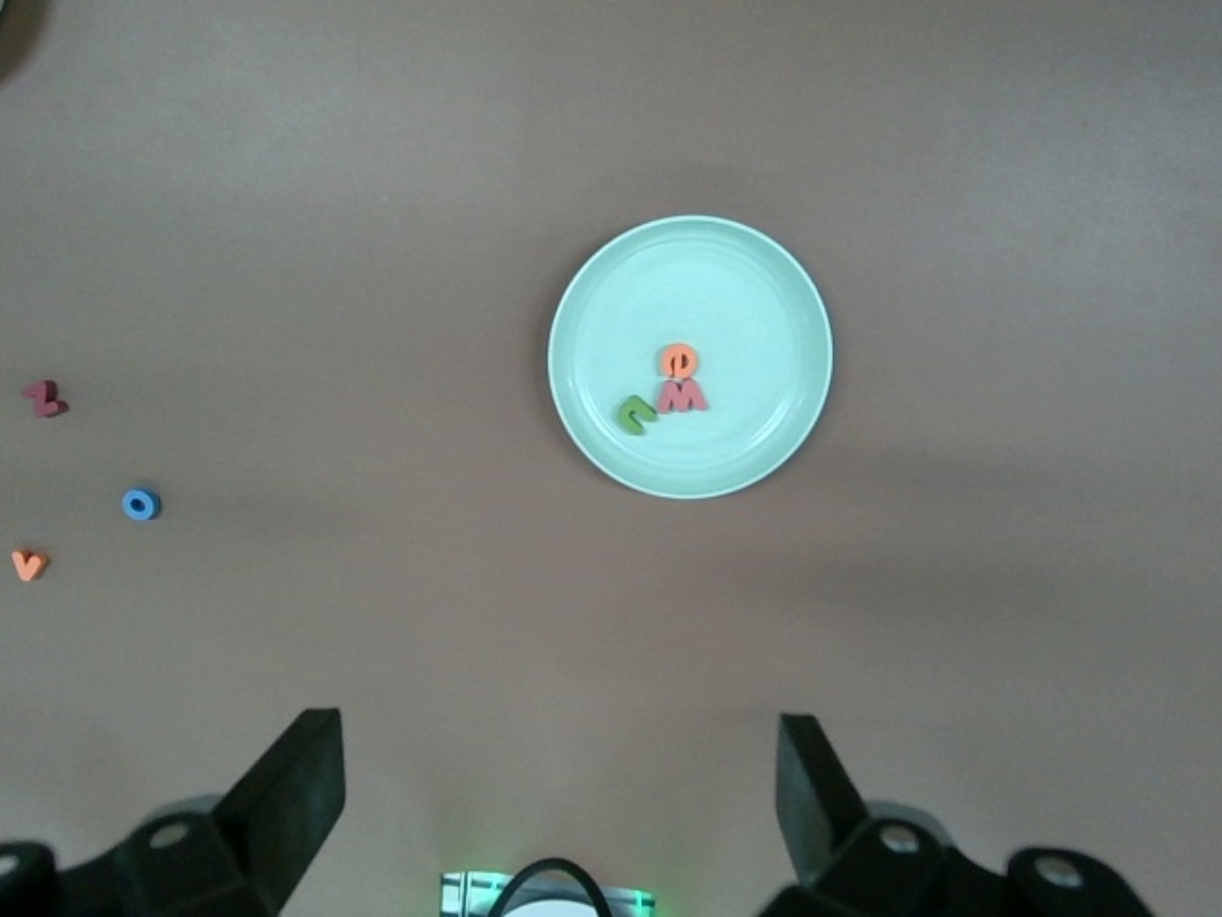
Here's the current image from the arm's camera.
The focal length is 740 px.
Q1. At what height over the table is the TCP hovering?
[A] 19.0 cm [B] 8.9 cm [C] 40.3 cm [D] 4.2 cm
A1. [C]

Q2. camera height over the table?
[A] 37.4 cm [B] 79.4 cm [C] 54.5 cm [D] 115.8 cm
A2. [C]

